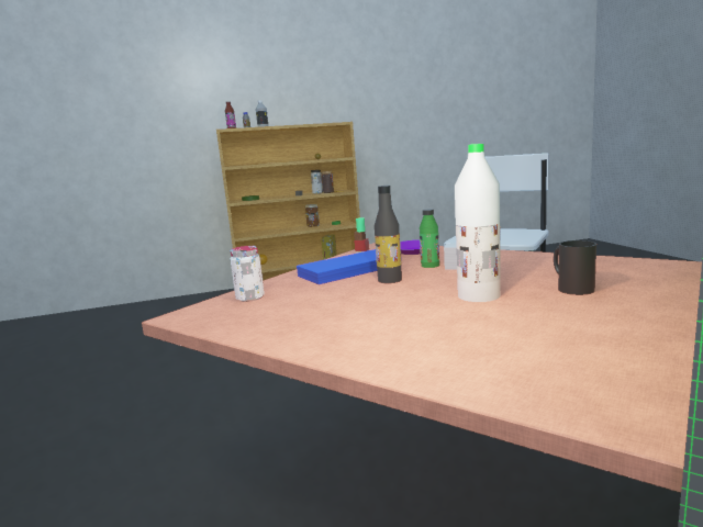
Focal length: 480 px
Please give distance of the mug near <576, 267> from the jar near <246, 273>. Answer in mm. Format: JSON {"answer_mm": 696}
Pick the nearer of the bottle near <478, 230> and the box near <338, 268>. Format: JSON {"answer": "bottle"}
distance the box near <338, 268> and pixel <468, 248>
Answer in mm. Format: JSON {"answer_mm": 378}
